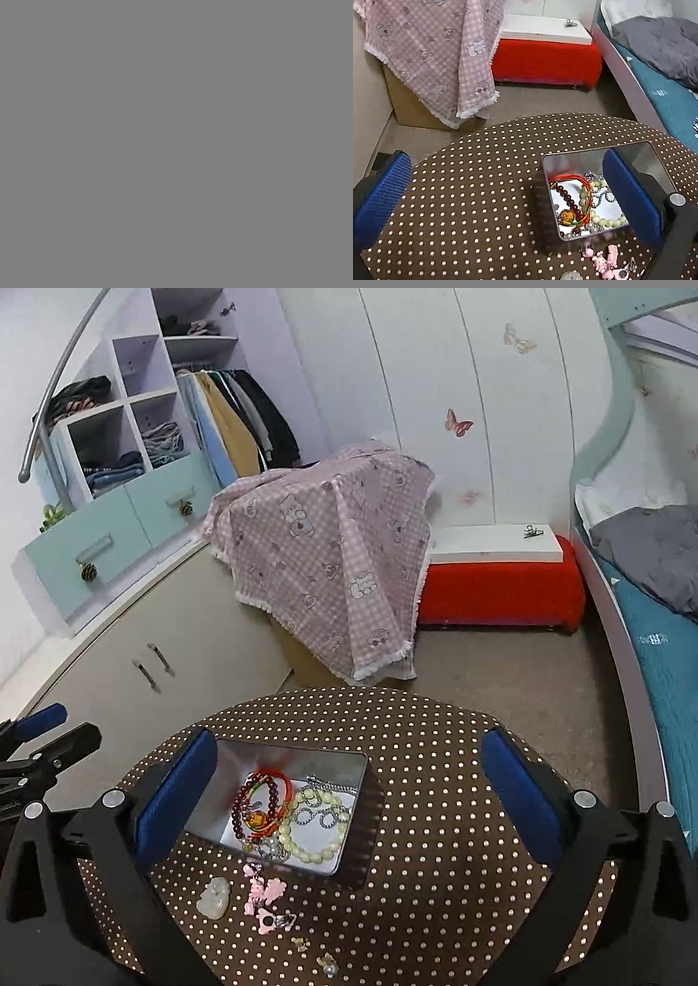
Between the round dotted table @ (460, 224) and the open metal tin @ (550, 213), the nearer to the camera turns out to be the open metal tin.
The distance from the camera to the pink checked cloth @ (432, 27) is 75.8 centimetres.
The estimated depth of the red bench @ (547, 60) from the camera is 134.1 centimetres.
